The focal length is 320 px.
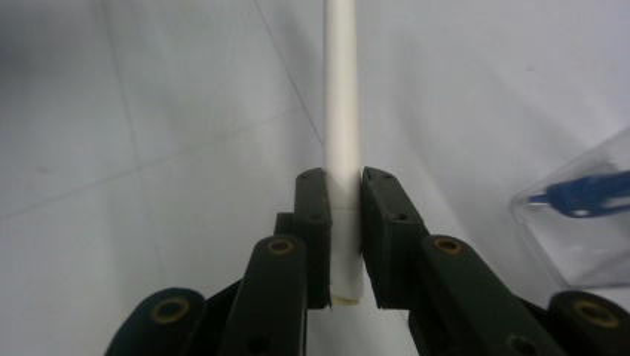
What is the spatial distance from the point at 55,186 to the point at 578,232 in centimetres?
24.9

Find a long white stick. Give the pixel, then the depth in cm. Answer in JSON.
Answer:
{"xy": [342, 111], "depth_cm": 9.5}

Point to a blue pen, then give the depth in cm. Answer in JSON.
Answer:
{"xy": [580, 195], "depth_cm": 12.2}

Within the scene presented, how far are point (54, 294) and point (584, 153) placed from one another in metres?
0.257

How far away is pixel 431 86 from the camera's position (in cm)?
17.5

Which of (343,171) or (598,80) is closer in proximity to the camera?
(343,171)

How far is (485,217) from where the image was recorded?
0.487ft

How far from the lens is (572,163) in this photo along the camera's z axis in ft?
0.515

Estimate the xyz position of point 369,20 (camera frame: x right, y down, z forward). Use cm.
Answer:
(3.3, -9.5, 19.4)

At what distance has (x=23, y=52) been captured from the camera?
0.191 m

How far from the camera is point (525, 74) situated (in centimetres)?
17.6

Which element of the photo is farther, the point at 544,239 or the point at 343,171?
the point at 544,239

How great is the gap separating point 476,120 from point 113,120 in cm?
19.2

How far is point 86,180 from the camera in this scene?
0.161 m

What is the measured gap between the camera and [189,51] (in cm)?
18.9

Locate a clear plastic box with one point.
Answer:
(587, 223)

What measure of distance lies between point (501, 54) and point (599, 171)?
7.9cm

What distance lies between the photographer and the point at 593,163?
15.7 cm

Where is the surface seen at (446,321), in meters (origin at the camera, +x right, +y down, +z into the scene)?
(0.022, 0.024, 0.053)

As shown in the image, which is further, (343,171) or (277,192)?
(277,192)
